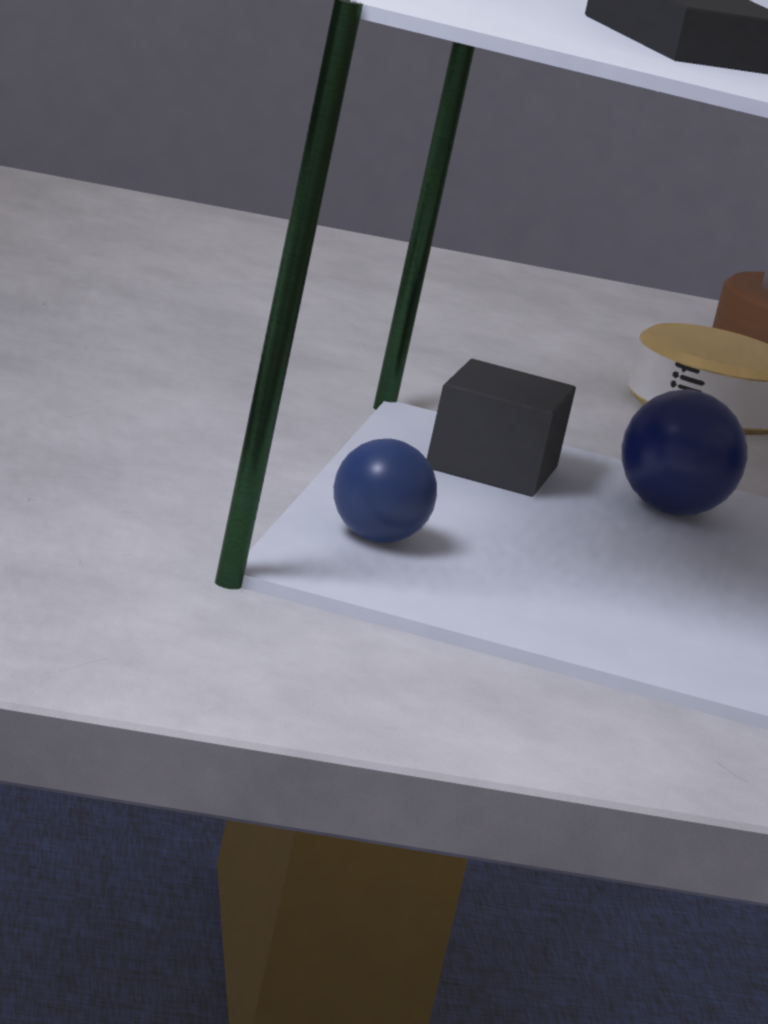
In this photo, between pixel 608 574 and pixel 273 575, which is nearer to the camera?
pixel 273 575

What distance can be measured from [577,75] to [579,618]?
383.7 centimetres

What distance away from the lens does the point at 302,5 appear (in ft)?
17.291

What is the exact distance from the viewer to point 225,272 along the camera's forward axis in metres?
1.735

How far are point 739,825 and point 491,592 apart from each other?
0.661 ft

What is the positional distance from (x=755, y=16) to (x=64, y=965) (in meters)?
1.941

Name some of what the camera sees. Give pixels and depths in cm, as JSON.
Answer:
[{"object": "ball", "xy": [385, 490], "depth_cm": 129.9}]

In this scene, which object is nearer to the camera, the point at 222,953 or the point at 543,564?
the point at 543,564

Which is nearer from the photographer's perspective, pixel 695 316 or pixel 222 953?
pixel 695 316

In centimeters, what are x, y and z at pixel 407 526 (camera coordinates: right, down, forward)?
(1.0, 0.6, 130.8)

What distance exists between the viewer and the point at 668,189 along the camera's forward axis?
4.999 m

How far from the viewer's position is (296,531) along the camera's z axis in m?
1.315

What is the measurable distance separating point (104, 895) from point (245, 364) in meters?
1.681

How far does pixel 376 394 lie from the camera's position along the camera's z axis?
1.536 m

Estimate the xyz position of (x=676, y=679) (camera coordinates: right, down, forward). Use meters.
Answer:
(0.113, 0.065, 1.239)

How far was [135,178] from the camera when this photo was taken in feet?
18.003

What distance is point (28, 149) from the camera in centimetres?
558.8

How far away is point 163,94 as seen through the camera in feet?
17.821
